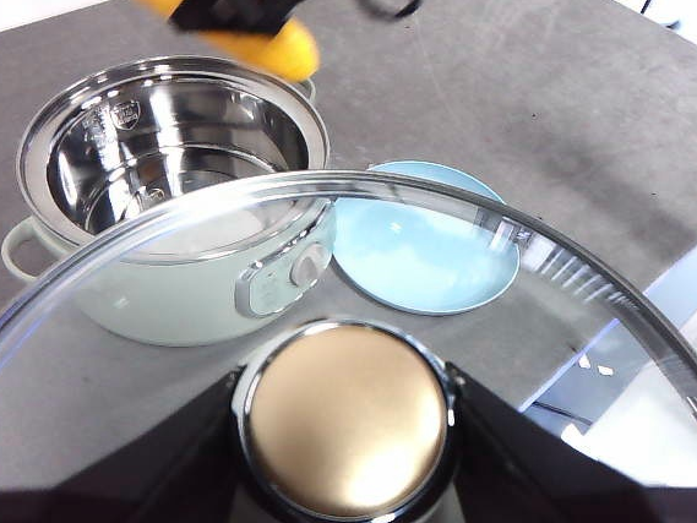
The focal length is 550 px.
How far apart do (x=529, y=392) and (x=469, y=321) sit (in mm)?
82

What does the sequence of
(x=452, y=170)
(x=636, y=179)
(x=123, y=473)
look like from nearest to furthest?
(x=123, y=473)
(x=452, y=170)
(x=636, y=179)

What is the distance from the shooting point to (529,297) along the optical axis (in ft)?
1.808

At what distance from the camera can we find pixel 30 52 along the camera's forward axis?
730 millimetres

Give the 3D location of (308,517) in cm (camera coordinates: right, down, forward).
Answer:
(-0.6, 4.1, 8.8)

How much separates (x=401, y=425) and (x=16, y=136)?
0.682 m

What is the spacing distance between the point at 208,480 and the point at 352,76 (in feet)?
2.350

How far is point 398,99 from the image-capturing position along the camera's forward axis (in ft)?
2.397

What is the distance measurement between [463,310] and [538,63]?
0.468 meters

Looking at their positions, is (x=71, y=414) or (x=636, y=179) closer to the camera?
(x=71, y=414)

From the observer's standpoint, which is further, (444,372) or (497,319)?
(497,319)

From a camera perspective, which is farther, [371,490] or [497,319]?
[497,319]

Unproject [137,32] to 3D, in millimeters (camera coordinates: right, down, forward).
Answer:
(-292, -318, 778)

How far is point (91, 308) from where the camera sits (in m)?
0.448

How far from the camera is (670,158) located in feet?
2.301

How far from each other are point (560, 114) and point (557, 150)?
0.072 metres

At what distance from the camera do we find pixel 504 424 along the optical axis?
0.098 metres

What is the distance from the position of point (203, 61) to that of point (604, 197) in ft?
1.518

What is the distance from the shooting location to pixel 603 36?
0.867 metres

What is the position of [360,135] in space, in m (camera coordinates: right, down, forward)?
(0.015, -0.154, 0.682)

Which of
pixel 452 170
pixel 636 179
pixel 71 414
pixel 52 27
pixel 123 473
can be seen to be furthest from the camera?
pixel 52 27

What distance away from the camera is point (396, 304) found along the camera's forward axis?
516 mm

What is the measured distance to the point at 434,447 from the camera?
0.096 metres
